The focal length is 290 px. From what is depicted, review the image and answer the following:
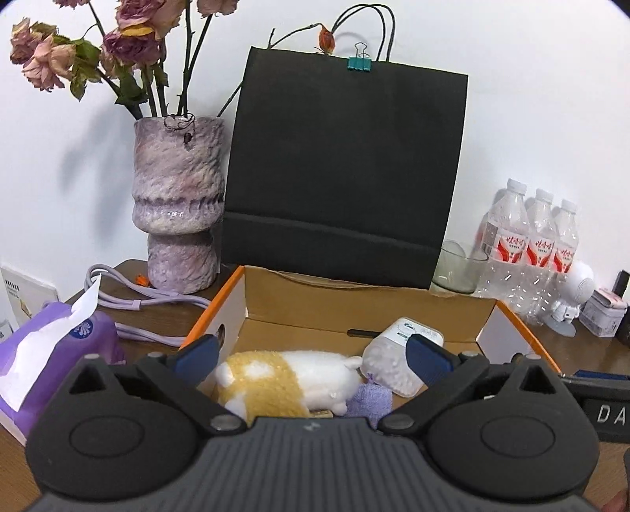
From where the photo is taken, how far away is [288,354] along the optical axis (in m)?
0.229

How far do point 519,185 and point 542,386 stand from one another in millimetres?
390

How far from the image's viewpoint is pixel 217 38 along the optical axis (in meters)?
0.339

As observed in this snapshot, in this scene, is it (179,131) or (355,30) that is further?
(355,30)

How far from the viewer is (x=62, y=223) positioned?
49.0 cm

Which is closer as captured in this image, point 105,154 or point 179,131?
point 179,131

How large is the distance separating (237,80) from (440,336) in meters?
0.437

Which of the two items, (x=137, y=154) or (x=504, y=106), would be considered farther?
(x=504, y=106)

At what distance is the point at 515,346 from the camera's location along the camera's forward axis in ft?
0.878

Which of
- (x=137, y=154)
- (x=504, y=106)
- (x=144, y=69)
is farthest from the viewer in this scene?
(x=504, y=106)

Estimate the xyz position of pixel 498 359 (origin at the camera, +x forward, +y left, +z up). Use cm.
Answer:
(29.2, -22.5, -11.5)

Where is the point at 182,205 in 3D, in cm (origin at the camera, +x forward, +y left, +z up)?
(32.7, 15.7, 7.1)

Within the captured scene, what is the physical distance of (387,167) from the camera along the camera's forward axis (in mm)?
294

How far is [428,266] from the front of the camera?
318 mm

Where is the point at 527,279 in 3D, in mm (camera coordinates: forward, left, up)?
(378, -341, -23)

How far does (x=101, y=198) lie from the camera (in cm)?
45.9

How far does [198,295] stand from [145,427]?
0.361m

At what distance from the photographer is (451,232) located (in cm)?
42.4

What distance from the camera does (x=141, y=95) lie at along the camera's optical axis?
275 millimetres

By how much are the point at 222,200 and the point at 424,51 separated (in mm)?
367

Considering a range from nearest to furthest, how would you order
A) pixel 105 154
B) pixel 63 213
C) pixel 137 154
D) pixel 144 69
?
pixel 144 69
pixel 137 154
pixel 105 154
pixel 63 213

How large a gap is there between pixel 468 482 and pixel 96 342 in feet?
0.820

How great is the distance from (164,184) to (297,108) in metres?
0.175
